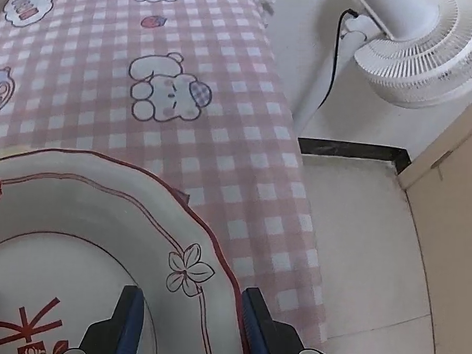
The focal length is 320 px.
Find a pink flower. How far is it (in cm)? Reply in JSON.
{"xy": [191, 272], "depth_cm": 11.7}
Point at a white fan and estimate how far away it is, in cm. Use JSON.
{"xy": [423, 46], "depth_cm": 34.1}
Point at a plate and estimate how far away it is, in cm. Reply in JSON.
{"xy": [57, 227], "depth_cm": 13.9}
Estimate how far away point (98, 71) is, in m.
0.246
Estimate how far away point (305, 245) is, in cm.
19.8
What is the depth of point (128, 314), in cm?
9.9
